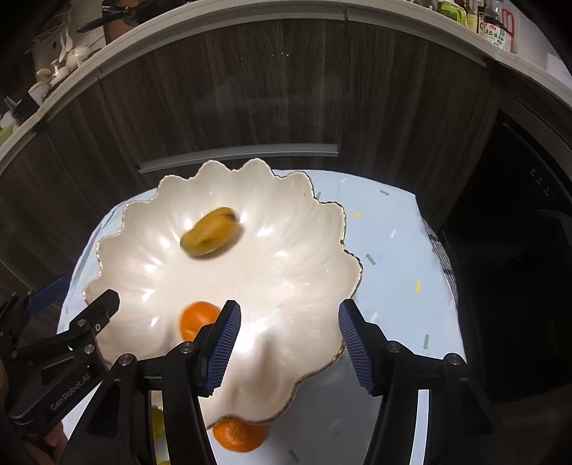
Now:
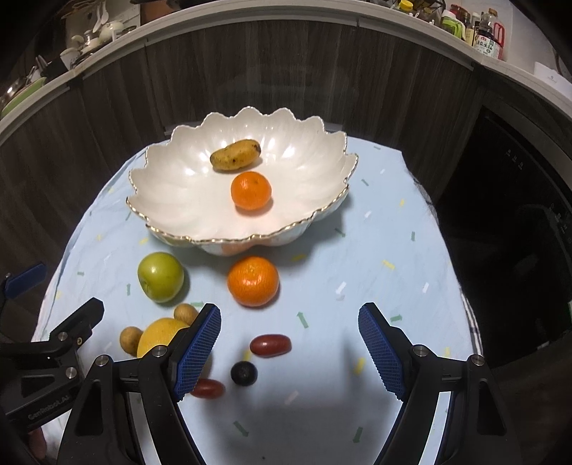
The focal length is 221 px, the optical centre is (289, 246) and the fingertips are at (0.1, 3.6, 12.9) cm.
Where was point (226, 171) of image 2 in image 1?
[201, 256]
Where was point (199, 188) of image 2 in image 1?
[168, 286]
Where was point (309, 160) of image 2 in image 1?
[295, 236]
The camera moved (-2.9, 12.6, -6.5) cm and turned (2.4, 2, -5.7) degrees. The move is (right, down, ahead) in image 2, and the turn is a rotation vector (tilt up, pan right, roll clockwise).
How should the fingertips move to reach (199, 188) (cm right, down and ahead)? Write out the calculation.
Same point in image 1: (168, 286)
Lens distortion: too large to triangulate
Estimated depth: about 28.5 cm
Right of the camera: about -12.7 cm
Down from the camera: about -8.2 cm
Offset = (right, down, depth) - fingertips = (-12.7, -8.2, 28.5) - (0.1, 3.6, 12.9) = (-12.8, -11.8, 15.6) cm
Would closing now pinch that exact spot? no
